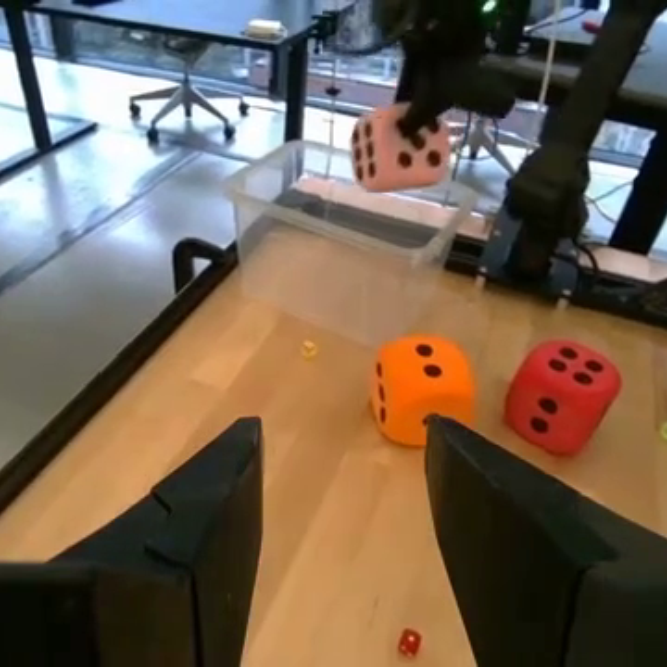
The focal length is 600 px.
Operator: How far is the orange die beyond where the jaws currently end, along the gripper axis?
a) 15 cm
b) 39 cm
c) 24 cm
d) 63 cm
Robot: b) 39 cm
Operator: How far does the orange die sit to either side of the jaws?
a) right by 11 cm
b) left by 11 cm
Robot: a) right by 11 cm
